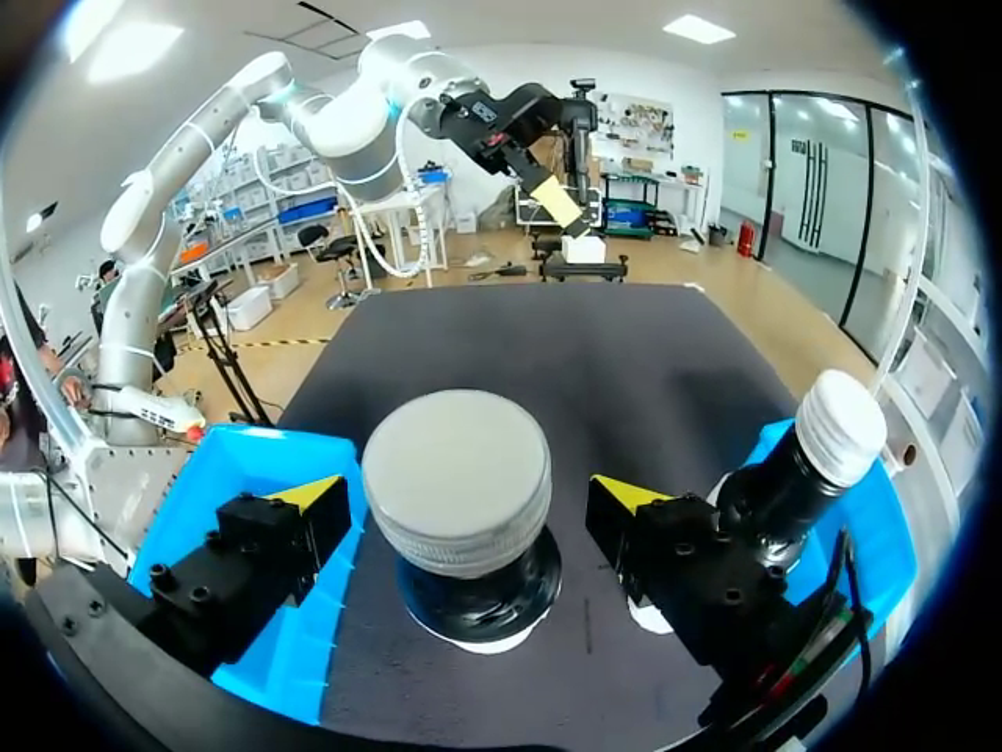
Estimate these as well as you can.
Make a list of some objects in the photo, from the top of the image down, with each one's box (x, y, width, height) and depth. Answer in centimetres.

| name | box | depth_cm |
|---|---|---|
| white storage box | [307, 161, 23, 24] | 319.5 |
| blue plastic bin | [418, 169, 31, 16] | 270.1 |
| white storage box | [456, 213, 22, 20] | 369.5 |
| red fire extinguisher | [737, 221, 18, 37] | 277.4 |
| black office chair | [297, 226, 74, 84] | 219.0 |
| white storage box | [560, 235, 46, 30] | 225.7 |
| white storage box | [263, 263, 36, 36] | 264.4 |
| white storage box | [227, 285, 45, 46] | 215.4 |
| black bottle white cap | [362, 390, 189, 190] | 7.3 |

